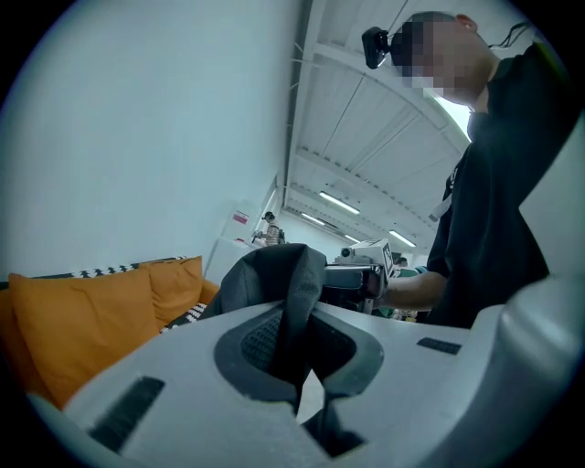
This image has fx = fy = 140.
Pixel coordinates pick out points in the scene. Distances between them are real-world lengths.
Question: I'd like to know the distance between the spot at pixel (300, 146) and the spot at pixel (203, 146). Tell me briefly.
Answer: Just about 206 cm.

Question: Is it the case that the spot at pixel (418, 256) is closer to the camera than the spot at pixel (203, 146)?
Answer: no

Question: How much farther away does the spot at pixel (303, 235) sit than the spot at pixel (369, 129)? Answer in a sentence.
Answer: It's 325 cm farther away.

